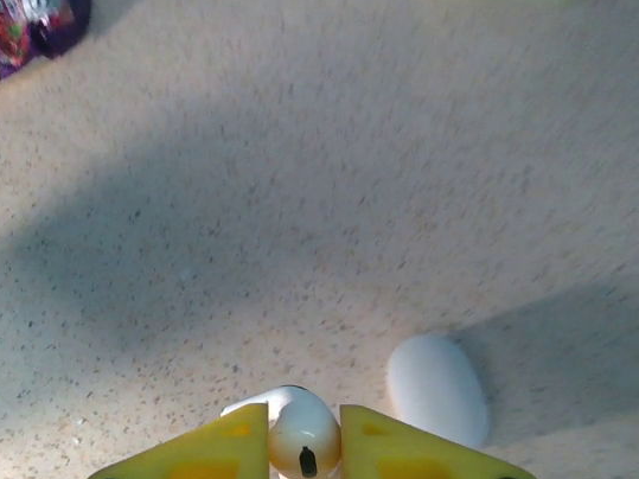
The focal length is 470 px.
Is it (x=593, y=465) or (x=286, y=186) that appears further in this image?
(x=286, y=186)

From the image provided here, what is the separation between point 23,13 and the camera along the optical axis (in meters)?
0.388

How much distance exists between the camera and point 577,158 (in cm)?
27.6

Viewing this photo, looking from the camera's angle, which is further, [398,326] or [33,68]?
[33,68]

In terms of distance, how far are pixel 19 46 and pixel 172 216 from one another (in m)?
0.224

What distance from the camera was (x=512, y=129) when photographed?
0.292 metres

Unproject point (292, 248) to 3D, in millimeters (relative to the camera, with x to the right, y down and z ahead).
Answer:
(-17, 6, 290)

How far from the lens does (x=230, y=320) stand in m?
0.279

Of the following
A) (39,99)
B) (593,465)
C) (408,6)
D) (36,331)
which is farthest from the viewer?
(39,99)

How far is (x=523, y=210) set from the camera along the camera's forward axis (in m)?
0.271

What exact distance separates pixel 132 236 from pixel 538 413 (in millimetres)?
270

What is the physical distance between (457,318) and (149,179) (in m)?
0.231

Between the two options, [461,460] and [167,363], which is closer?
[461,460]

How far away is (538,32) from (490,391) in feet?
0.775

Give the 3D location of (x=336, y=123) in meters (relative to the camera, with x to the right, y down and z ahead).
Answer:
(0.011, -0.078, 0.320)

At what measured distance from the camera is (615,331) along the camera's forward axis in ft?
0.775

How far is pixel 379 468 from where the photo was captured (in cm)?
6.7

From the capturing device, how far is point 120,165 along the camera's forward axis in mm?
346

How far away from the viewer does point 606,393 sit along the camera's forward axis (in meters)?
0.226

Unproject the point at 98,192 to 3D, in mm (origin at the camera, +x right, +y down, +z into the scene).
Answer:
(-165, -35, 340)

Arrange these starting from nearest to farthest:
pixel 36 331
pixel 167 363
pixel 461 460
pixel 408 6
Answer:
1. pixel 461 460
2. pixel 167 363
3. pixel 36 331
4. pixel 408 6

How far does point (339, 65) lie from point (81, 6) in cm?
25.5

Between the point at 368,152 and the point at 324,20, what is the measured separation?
0.126 metres
